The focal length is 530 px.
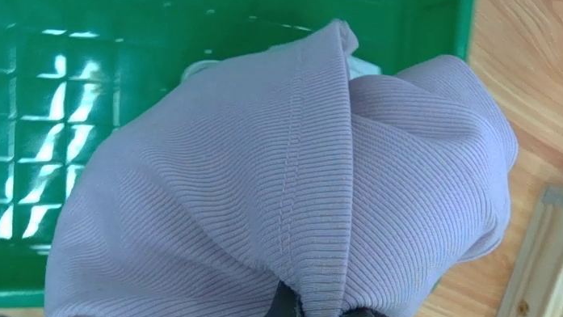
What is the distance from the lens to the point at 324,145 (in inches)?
4.61

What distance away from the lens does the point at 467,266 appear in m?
0.423

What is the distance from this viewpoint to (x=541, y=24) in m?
0.425

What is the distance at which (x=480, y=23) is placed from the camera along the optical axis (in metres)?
0.410

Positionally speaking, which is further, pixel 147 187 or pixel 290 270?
pixel 147 187

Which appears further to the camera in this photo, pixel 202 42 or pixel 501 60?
pixel 501 60

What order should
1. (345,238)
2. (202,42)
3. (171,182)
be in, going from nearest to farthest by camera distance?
(345,238)
(171,182)
(202,42)

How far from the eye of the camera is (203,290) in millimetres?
129

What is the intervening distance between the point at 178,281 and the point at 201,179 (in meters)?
0.026

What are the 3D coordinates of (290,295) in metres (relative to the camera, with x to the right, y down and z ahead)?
(0.002, 0.031, 0.114)

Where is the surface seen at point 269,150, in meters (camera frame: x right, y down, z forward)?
(-0.003, -0.002, 0.124)

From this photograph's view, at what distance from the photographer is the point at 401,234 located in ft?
0.369

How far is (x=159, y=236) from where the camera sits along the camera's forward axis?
132 mm

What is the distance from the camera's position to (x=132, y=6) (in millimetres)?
344

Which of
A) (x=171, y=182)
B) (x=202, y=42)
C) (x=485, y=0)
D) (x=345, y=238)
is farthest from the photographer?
(x=485, y=0)

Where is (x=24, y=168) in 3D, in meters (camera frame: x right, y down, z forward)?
(-0.156, 0.007, 0.333)

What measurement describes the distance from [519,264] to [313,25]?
263mm

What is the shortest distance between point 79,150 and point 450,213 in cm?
27.7

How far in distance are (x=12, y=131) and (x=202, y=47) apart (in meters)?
0.126

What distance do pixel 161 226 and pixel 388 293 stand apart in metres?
0.059

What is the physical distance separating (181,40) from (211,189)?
24.3 centimetres

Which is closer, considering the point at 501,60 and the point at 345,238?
the point at 345,238

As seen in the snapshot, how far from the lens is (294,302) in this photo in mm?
112
